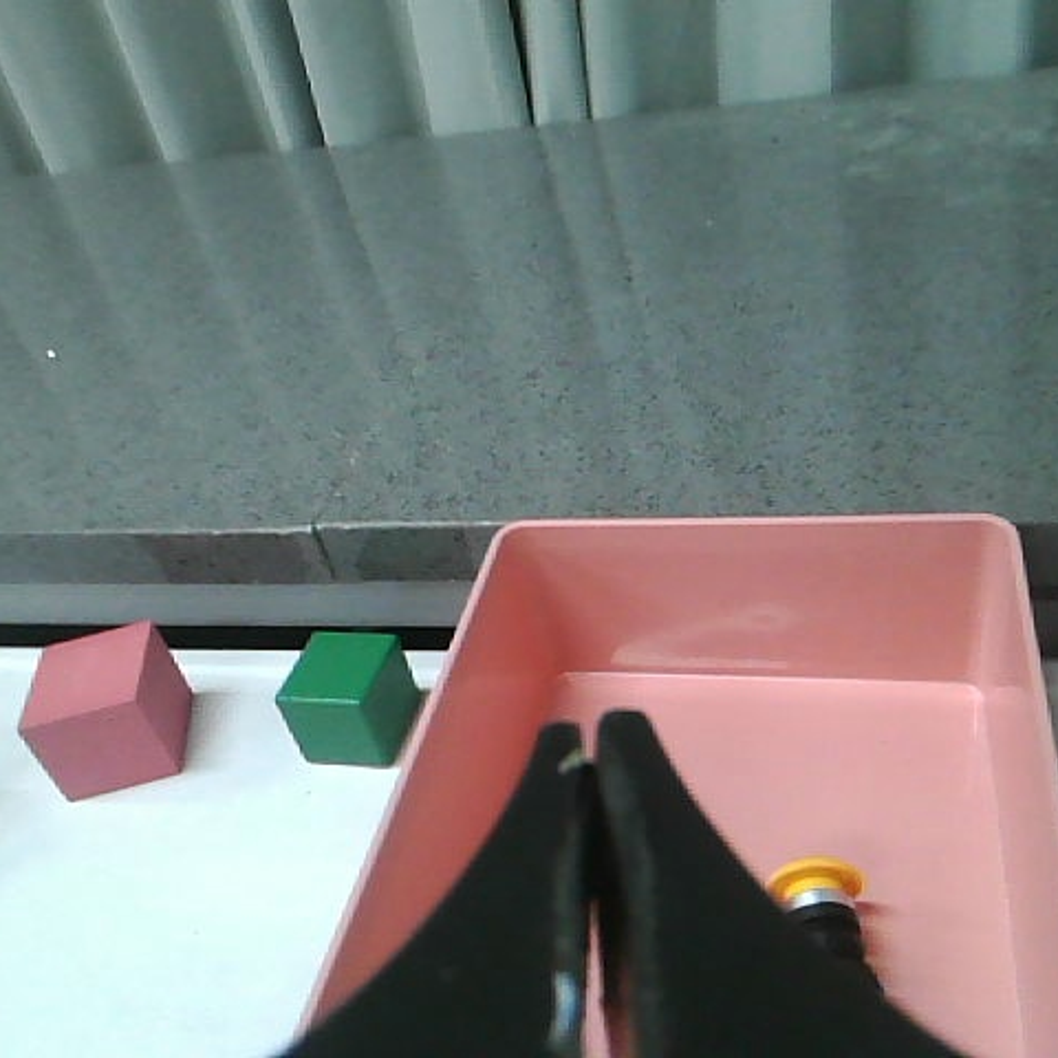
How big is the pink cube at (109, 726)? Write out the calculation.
Real size ≈ 8.0 cm
Edges: (86, 638), (125, 785)
Size in pixels = √((125 − 86)² + (785 − 638)²) = 152 px
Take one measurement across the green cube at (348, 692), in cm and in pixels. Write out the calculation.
Real size ≈ 6.5 cm
Edges: (343, 763), (353, 634)
Size in pixels = √((353 − 343)² + (763 − 634)²) = 129 px
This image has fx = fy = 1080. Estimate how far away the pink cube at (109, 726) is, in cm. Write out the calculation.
Depth = focal length × real size / size in pixels = 1080 × 8.0 / 152 = 56.8 cm
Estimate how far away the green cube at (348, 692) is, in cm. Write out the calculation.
Depth = focal length × real size / size in pixels = 1080 × 6.5 / 129 = 54.4 cm
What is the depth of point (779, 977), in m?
0.069
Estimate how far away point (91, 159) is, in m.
1.203
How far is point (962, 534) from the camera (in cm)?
46.6
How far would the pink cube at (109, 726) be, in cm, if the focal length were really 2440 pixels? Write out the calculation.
Depth = focal length × real size / size in pixels = 2440 × 8.0 / 152 = 128.4 cm
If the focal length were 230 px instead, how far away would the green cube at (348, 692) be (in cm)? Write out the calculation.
Depth = focal length × real size / size in pixels = 230 × 6.5 / 129 = 11.6 cm
